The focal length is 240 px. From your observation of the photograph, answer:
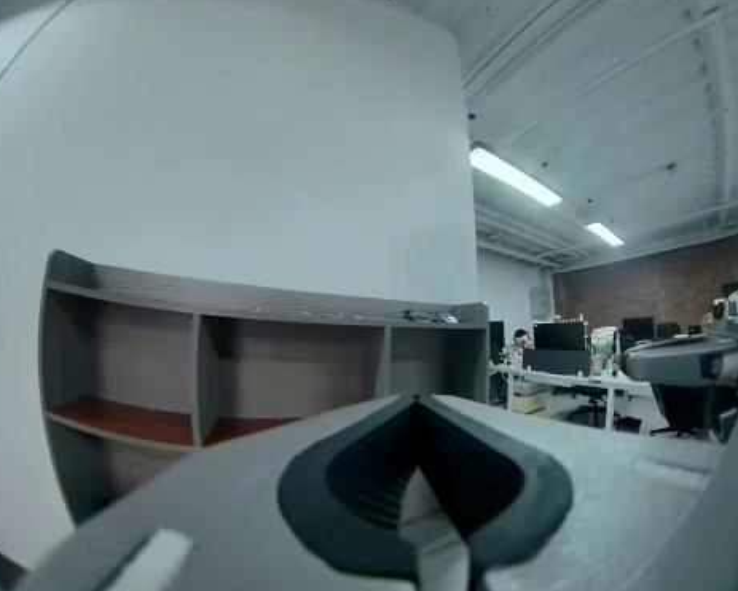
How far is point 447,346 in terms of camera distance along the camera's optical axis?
613 mm

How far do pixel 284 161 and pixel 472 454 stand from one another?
24.45 inches

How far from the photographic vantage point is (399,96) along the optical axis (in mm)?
647

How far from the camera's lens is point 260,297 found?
464 mm

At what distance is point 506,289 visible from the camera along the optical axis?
3.99 m

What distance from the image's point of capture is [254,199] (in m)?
0.48

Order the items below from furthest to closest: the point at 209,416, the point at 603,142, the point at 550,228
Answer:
the point at 550,228 > the point at 603,142 > the point at 209,416

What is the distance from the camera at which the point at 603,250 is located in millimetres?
3306

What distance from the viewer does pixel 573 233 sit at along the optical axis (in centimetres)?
295.6

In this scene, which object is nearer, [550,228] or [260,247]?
[260,247]

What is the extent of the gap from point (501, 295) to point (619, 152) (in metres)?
2.98

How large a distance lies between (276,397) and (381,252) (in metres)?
0.39

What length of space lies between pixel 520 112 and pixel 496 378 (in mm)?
3144

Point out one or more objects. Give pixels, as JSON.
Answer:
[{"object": "brown brick wall", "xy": [665, 284]}]

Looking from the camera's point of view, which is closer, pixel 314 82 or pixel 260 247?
pixel 260 247

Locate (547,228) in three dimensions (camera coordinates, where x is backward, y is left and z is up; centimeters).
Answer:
(-299.3, -274.9, 102.9)

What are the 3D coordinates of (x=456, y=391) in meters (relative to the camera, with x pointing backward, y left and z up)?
(-0.584, -0.223, -0.257)

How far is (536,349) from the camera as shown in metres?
2.14
